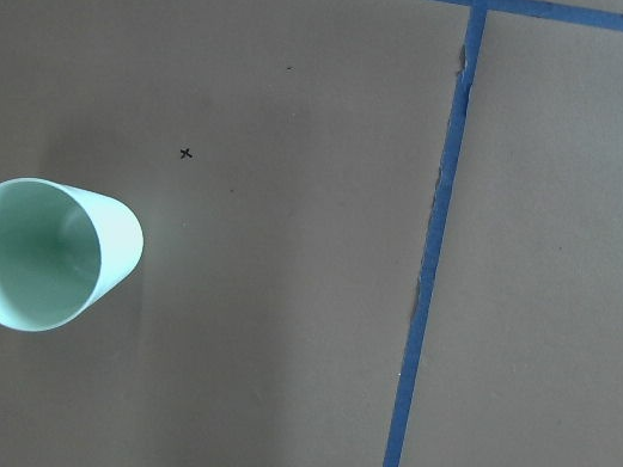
Camera-to-point column 376, row 331 range? In cm, please.
=> Around 35.6 cm
Camera-to-point column 288, row 37 range? In cm, please.
=> Around 34.4 cm
Camera-to-point column 352, row 212 range? In cm, please.
=> Around 35.1 cm
Camera-to-point column 598, row 357 range? In cm, please.
=> Around 35.0 cm
Camera-to-point column 245, row 259 range? In cm, please.
=> Around 35.7 cm
Camera-to-point column 356, row 274 range? In cm, please.
=> Around 35.4 cm
Depth of point column 532, row 32 from the viewer? In cm, please.
=> Around 33.5 cm
